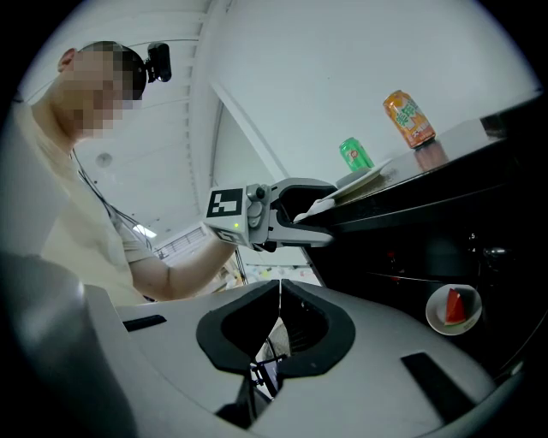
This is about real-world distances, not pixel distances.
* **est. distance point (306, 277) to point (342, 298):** 53.9 in.
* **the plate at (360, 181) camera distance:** 6.2 in.
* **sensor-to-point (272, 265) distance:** 80.3 in.
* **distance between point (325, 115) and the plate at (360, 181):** 17.7 in.
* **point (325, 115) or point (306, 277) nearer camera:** Point (325, 115).
